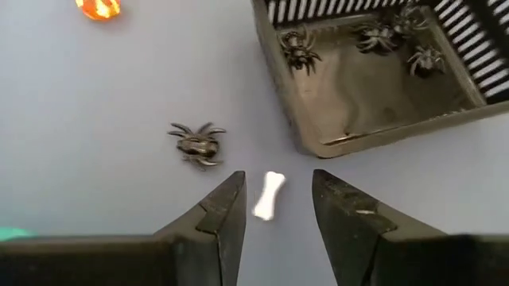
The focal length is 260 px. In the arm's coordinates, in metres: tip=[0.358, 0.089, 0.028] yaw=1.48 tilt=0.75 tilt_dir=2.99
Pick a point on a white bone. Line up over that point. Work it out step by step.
White bone: pixel (269, 195)
Going straight down, the gripper lands at: (269, 198)
Offset right in the image ≈ -0.001 m
Offset up in the image ≈ 0.002 m
Image right, in the arm's axes = (cos(yaw), sin(yaw)) = (cos(1.48), sin(1.48)) = (0.091, 0.996)
Image up, in the arm's axes = (-sin(yaw), cos(yaw)) = (-0.996, 0.091)
Move = offset right * image right + offset up * image up = -0.001 * (0.091, 0.996) + 0.002 * (-0.996, 0.091) = (-0.002, -0.001) m
New position = tip + move = (0.358, 0.089) + (-0.002, -0.001) = (0.356, 0.088) m
Distance to move = sqrt((-0.002)^2 + (-0.001)^2) = 0.002 m
Already lined up (within 0.02 m)? 0.002 < 0.02, so yes
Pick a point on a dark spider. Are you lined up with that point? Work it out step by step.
Dark spider: pixel (197, 141)
Going straight down, the gripper lands at: (269, 198)
Offset right in the image ≈ -0.040 m
Offset up in the image ≈ 0.030 m
Image right, in the arm's axes = (cos(yaw), sin(yaw)) = (cos(1.48), sin(1.48)) = (0.091, 0.996)
Image up, in the arm's axes = (-sin(yaw), cos(yaw)) = (-0.996, 0.091)
Move = offset right * image right + offset up * image up = -0.040 * (0.091, 0.996) + 0.030 * (-0.996, 0.091) = (-0.034, -0.037) m
New position = tip + move = (0.358, 0.089) + (-0.034, -0.037) = (0.324, 0.052) m
Distance to move = sqrt((-0.034)^2 + (-0.037)^2) = 0.050 m
Lined up (within 0.02 m)? 0.050 >= 0.02, so no
